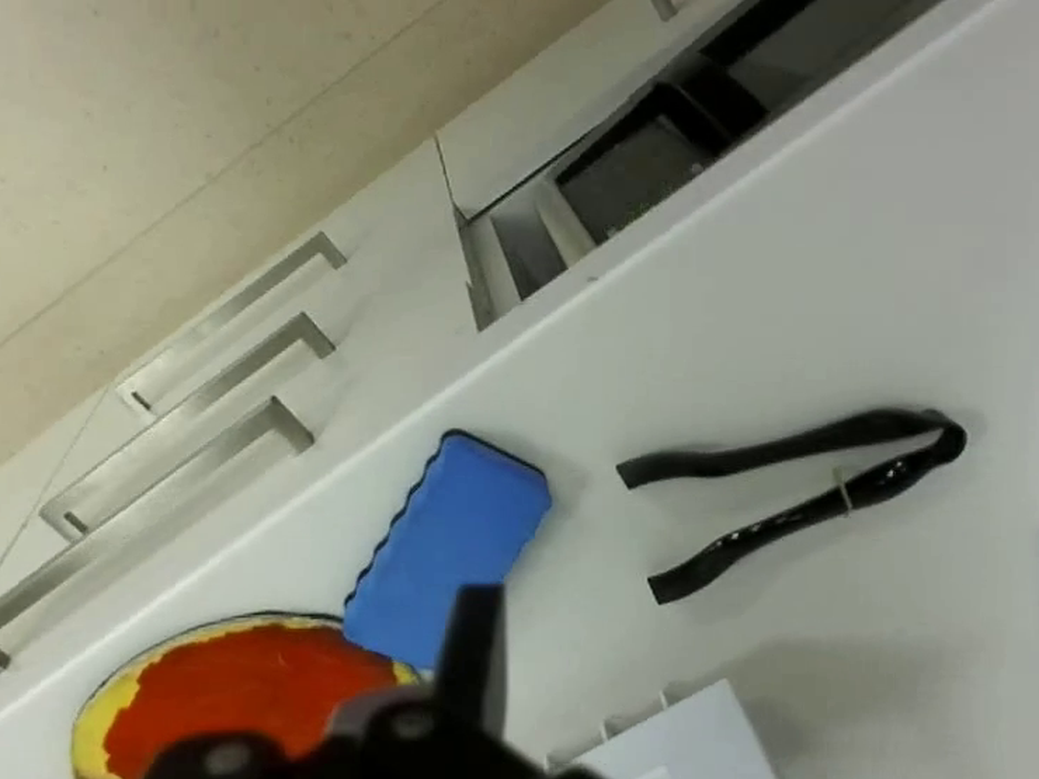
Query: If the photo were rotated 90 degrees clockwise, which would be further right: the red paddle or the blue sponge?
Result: the blue sponge
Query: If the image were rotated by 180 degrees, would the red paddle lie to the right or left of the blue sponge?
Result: right
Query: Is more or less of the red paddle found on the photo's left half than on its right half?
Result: more
